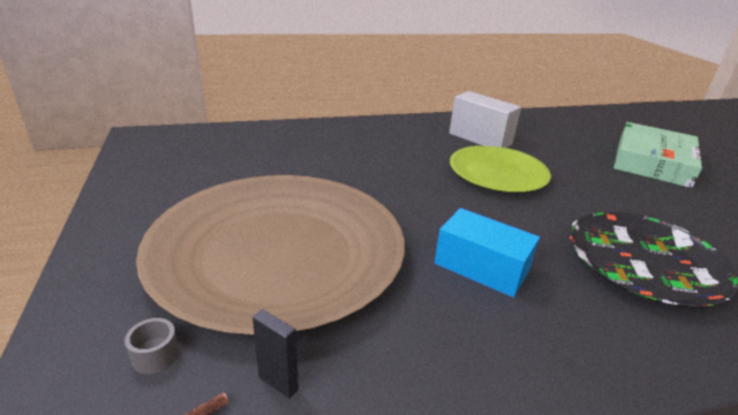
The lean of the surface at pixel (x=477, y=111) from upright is 1°.
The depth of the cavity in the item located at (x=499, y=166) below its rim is 0.4 inches.
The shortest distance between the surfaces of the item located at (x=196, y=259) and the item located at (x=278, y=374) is 0.6 inches.
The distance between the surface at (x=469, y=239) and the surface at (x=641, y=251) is 8.0 inches.
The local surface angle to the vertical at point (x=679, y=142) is 90°.
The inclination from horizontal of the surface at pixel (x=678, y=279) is 0°.
